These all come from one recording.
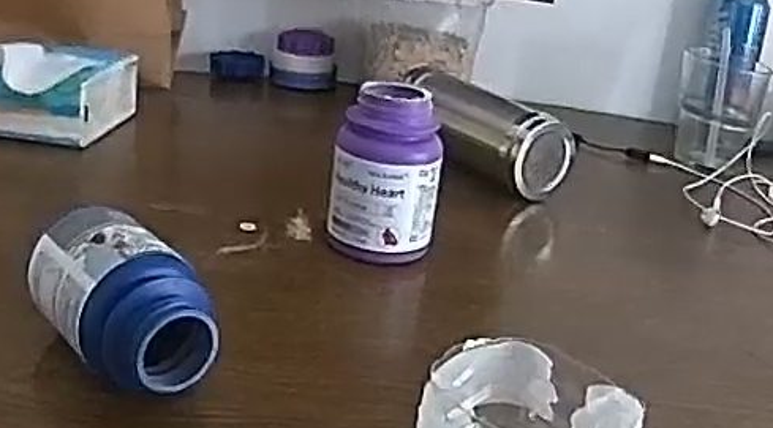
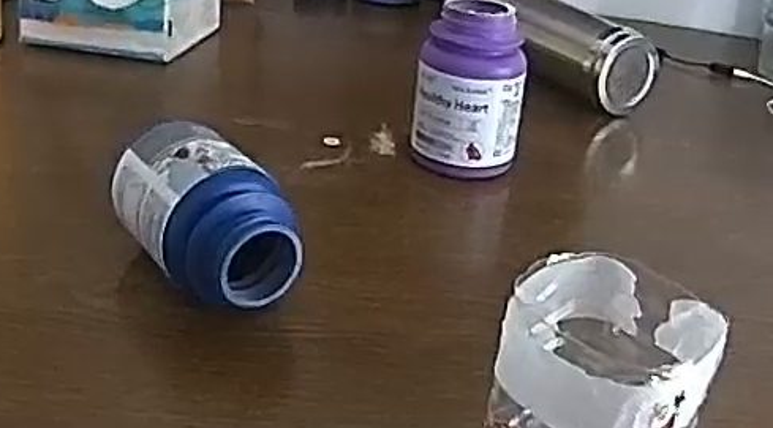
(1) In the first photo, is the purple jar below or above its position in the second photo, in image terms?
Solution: below
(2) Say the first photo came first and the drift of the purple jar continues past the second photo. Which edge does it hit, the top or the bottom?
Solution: the top
